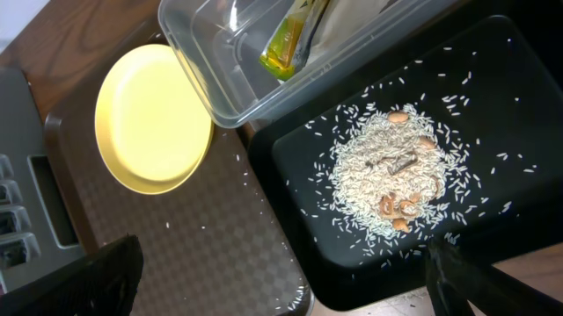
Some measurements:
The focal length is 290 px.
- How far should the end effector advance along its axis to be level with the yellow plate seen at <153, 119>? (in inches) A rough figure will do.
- The yellow plate seen at <153, 119>: 11 in.
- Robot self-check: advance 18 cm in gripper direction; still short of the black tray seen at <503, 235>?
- no
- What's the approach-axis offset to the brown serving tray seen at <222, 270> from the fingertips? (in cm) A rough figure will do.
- 18 cm or so.
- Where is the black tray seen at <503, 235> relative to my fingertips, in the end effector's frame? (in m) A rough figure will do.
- The fingertips will meet the black tray seen at <503, 235> after a gripper-frame move of 0.19 m right, 0.09 m down and 0.12 m forward.
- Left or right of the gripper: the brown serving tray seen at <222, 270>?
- From what I can see, left.
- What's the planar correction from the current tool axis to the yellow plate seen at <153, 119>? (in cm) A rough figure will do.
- It's 17 cm left and 4 cm down in the gripper's frame.
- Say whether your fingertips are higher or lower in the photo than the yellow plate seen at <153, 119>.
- The fingertips are lower in the photo.
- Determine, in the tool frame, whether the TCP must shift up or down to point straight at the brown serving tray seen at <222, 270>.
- You'd move down.
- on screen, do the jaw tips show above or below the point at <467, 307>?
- In the photo, the jaw tips are above the point at <467, 307>.
